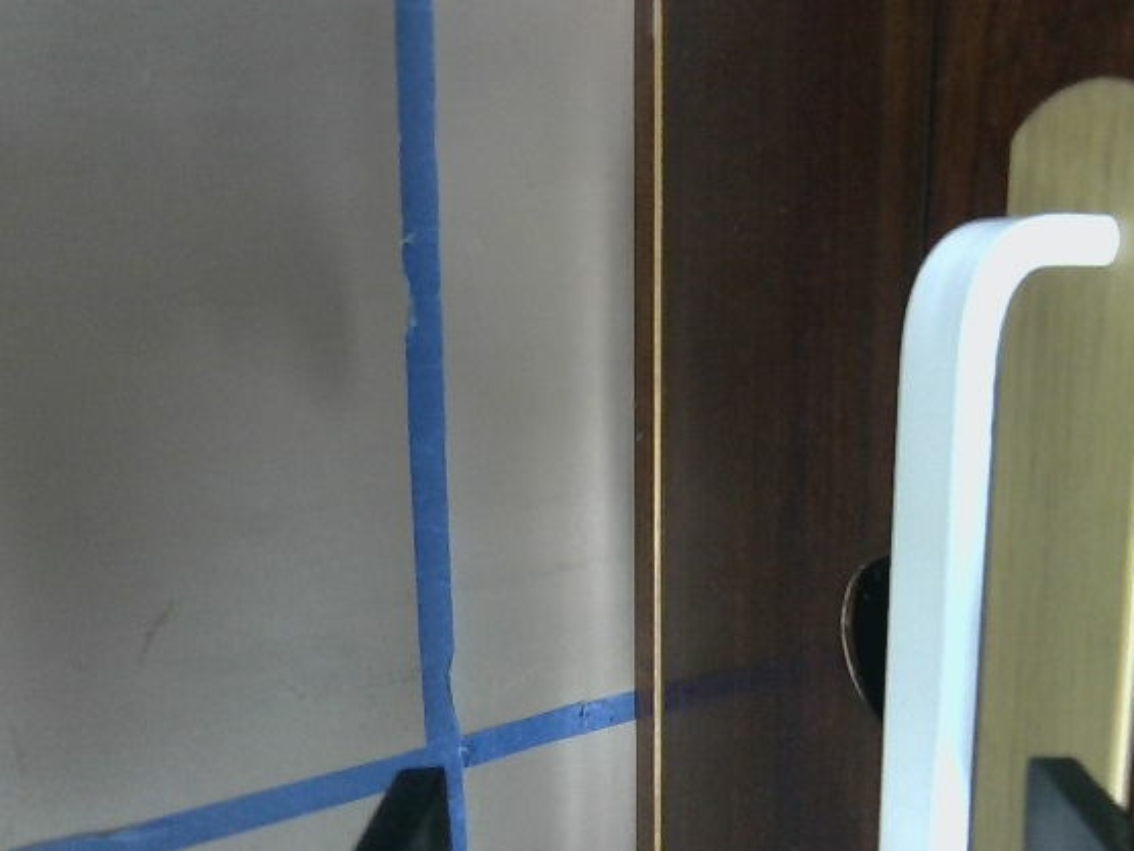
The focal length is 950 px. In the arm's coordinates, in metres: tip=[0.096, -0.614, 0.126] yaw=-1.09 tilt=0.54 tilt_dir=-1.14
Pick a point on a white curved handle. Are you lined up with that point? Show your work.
White curved handle: at (975, 268)
Spot straight below the gripper: (472, 597)
Offset right in the image ≈ 0.022 m
Offset up in the image ≈ 0.085 m
Image right, in the arm's axes = (cos(yaw), sin(yaw)) = (cos(-1.09), sin(-1.09)) = (0.462, -0.887)
Image up, in the arm's axes = (-sin(yaw), cos(yaw)) = (0.887, 0.462)
Move = offset right × image right + offset up × image up = 0.022 × (0.462, -0.887) + 0.085 × (0.887, 0.462) = (0.086, 0.020) m
Target = tip + move = (0.096, -0.614) + (0.086, 0.020) = (0.182, -0.594) m
Length of the move = √(0.086² + 0.020²) = 0.088 m
Lined up (within 0.02 m)? 0.088 ≥ 0.02, so no
